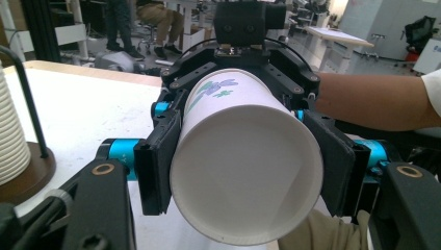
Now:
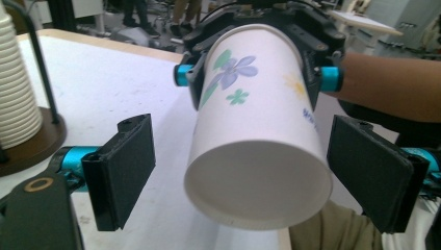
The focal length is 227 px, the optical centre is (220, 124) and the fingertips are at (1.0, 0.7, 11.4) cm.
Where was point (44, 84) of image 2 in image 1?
[32, 118]
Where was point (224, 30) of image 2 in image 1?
[202, 67]
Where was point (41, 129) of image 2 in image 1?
[29, 165]
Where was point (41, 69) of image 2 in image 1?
[28, 102]
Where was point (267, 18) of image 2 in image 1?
[245, 58]
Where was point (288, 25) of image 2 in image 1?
[265, 66]
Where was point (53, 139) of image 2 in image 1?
[43, 173]
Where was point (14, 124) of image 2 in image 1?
[4, 161]
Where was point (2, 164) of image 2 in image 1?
out of view
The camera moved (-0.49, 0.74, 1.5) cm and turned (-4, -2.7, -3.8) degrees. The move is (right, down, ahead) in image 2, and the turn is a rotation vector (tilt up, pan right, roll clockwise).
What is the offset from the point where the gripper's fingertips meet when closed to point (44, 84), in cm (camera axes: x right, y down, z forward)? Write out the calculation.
In image 1: (32, 118)
Lens distortion: small
With the camera's turn undone = (32, 118) rotated by (4, 2.7, 3.8) degrees = (50, 91)
Parallax in y = 91 - 84 = 7 px, too small to triangulate
Depth by eye: about 22.7 cm
Right of the camera: about -17.9 cm
Down from the camera: about -4.1 cm
From the fingertips = (right, down, depth) - fingertips = (-17.9, -4.1, 22.7) - (1.0, 0.7, 11.4) = (-18.9, -4.8, 11.3) cm
If I closed now, would that point be between the fingertips? no
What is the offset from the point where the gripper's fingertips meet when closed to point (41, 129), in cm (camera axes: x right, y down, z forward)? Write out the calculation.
In image 1: (29, 165)
Lens distortion: small
With the camera's turn undone = (29, 165) rotated by (4, 2.7, 3.8) degrees = (46, 136)
Parallax in y = 136 - 129 = 7 px, too small to triangulate
Depth by eye: about 24.2 cm
Right of the camera: about -19.4 cm
Down from the camera: about 0.5 cm
From the fingertips = (right, down, depth) - fingertips = (-19.4, 0.5, 24.2) - (1.0, 0.7, 11.4) = (-20.4, -0.2, 12.8) cm
If I closed now, would that point be between the fingertips? no
